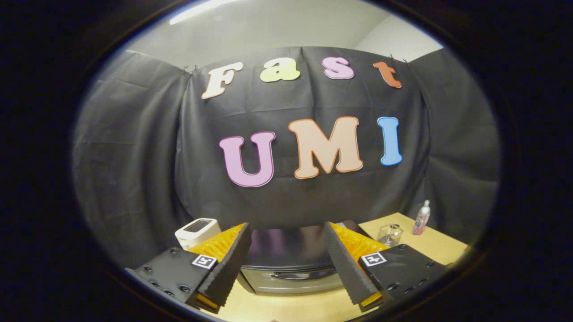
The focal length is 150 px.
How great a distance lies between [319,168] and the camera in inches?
26.67

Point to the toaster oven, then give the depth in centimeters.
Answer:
(291,264), 37.2 centimeters

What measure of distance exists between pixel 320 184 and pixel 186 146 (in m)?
0.783

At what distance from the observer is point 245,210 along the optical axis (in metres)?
0.706

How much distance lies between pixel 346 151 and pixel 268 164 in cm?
38.2

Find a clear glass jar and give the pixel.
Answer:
[389, 233]

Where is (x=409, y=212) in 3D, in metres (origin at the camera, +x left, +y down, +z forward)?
(-0.813, 0.353, 0.699)

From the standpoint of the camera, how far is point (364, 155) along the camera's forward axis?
2.201 ft

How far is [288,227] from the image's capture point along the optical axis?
70.3 cm

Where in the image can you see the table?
(438, 246)

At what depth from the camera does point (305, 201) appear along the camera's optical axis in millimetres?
690

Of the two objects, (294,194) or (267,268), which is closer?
(267,268)

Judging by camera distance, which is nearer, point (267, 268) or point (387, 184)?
point (267, 268)

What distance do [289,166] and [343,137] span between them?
302mm

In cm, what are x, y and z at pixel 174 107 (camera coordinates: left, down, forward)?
(74.2, -44.1, 64.9)

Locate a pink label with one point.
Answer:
[421, 218]

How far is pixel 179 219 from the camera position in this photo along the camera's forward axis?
0.648 m

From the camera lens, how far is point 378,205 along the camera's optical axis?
0.695m

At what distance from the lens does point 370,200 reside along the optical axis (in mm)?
691

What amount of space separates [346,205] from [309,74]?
32.85 inches

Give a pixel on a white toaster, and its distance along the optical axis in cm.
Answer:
[196,230], 43.8 cm
